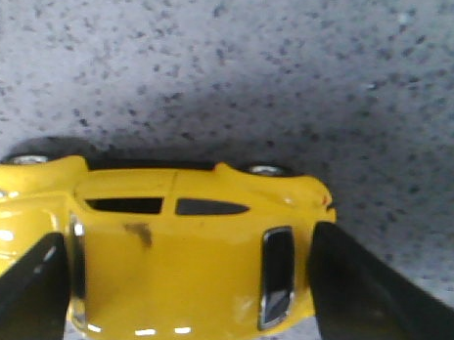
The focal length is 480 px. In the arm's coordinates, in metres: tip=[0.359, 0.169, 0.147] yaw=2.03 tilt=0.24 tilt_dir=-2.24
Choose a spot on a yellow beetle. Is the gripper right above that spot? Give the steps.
Yellow beetle: pixel (187, 257)
Going straight down, the gripper lands at: (198, 265)
Error right in the image ≈ -0.001 m
Error up in the image ≈ 0.005 m
Image right, in the arm's axes = (cos(yaw), sin(yaw)) = (cos(2.03), sin(2.03)) = (-0.443, 0.896)
Image up, in the arm's axes = (-sin(yaw), cos(yaw)) = (-0.896, -0.443)
Move = error right · image right + error up · image up = -0.001 · (-0.443, 0.896) + 0.005 · (-0.896, -0.443) = (-0.004, -0.003) m
Target = tip + move = (0.359, 0.169) + (-0.004, -0.003) = (0.355, 0.166) m
Length of the move = √((-0.004)² + (-0.003)²) = 0.005 m
Lined up (within 0.02 m)? 0.005 < 0.02, so yes
